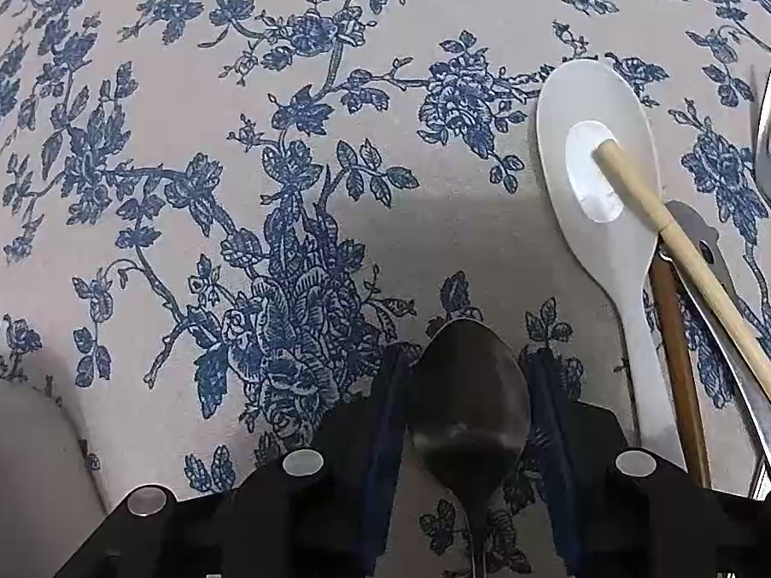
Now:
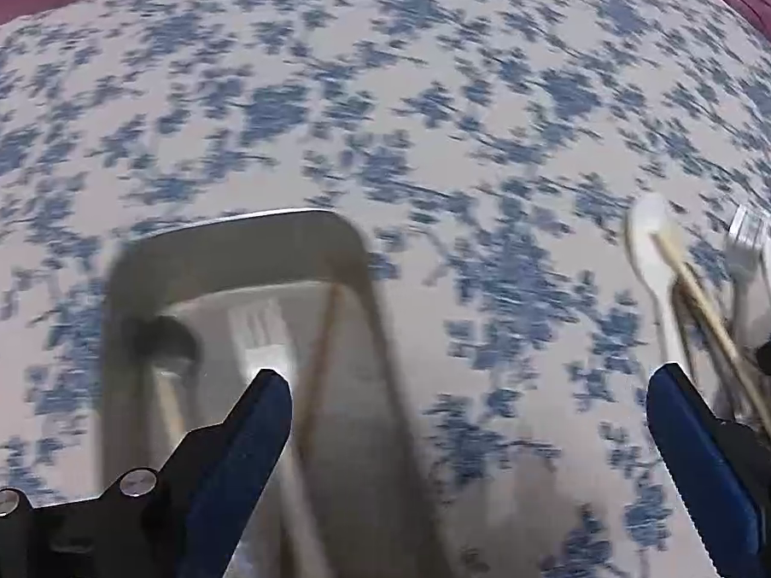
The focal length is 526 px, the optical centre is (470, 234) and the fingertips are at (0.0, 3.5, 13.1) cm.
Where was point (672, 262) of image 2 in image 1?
[640, 207]
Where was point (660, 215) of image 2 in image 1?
[605, 101]
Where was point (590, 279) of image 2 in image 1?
[462, 292]
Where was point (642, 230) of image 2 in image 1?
[570, 145]
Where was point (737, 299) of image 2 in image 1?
out of view
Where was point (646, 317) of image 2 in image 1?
[599, 358]
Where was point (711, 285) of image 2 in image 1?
[735, 236]
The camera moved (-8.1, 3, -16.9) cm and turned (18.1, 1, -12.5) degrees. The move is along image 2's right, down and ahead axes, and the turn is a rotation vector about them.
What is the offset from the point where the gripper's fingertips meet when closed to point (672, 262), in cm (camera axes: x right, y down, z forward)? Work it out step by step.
In image 1: (640, 207)
Lens distortion: small
Without the rotation = (640, 207) rotated by (-18.1, -1, 12.5) degrees = (621, 414)
Shift in y = 414 − 262 = 152 px
Pixels from centre = 414 − 234 = 180 px
Depth = (focal length × move down − pixels from centre × move ahead) ÷ shift = (526 × 3 − 180 × (-16.9)) ÷ 152 = (1578 − (-3042)) ÷ 152 = 4620 ÷ 152 = 30.4 cm
Right of the camera ≈ 12.3 cm
Down from the camera ≈ 1.7 cm
Offset = (right, down, depth) − fingertips = (12.3, 1.7, 30.4) − (0.0, 3.5, 13.1) = (12.3, -1.8, 17.3) cm
Would closing now pinch that exact spot? no
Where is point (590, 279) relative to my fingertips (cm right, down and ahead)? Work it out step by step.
In image 1: (462, 292)
Lens distortion: small
Without the rotation = (462, 292) rotated by (-18.1, -1, 12.5) degrees = (419, 467)
Shift in y = 467 − 279 = 188 px
Pixels from centre = 467 − 234 = 233 px
Depth = (focal length × move down − pixels from centre × move ahead) ÷ shift = (526 × 3 − 233 × (-16.9)) ÷ 188 = (1578 − (-3937.7)) ÷ 188 = 5515.7 ÷ 188 = 29.3 cm
Right of the camera = (x − centre x) × depth ÷ focal length = (590 − 470) × 29.3 ÷ 526 = 6.7 cm
Down from the camera = (y − centre y) × depth ÷ focal length = (279 − 234) × 29.3 ÷ 526 = 2.5 cm
Offset = (right, down, depth) − fingertips = (6.7, 2.5, 29.3) − (0.0, 3.5, 13.1) = (6.7, -1.0, 16.2) cm
Would closing now pinch that exact spot? no
